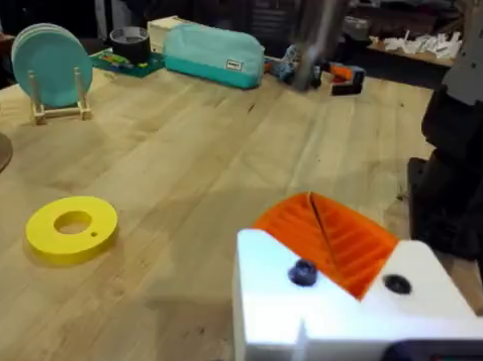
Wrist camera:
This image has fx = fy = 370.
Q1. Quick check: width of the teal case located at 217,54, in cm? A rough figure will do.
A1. About 10 cm

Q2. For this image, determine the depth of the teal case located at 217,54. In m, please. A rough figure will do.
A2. About 0.77 m

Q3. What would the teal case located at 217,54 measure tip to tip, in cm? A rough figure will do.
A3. About 22 cm

